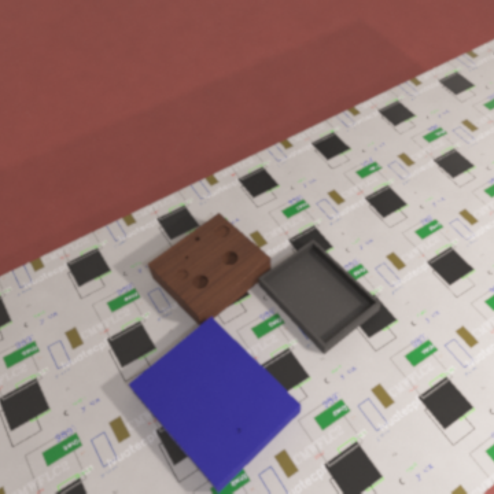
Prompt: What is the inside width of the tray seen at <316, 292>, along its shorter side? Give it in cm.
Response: approximately 10 centimeters

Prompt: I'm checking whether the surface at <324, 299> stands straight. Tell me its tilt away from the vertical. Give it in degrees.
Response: approximately 90 deg

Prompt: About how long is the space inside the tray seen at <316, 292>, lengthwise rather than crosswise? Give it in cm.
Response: approximately 14 centimeters

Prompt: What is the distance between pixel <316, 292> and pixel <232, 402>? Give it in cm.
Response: approximately 21 centimeters

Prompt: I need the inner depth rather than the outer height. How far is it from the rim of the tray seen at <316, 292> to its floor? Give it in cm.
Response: approximately 2 centimeters

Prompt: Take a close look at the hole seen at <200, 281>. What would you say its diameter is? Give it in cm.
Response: approximately 2 centimeters

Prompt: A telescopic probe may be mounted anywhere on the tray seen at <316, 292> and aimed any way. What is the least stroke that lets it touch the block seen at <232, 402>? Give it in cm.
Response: approximately 8 centimeters

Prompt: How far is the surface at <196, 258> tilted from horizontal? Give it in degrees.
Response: approximately 0 deg

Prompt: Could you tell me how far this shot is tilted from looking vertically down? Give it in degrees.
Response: approximately 35 deg

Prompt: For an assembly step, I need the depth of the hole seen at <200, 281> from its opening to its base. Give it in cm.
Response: approximately 1 centimeter

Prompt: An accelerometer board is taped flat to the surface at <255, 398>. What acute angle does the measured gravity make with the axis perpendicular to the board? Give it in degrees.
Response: approximately 0 deg

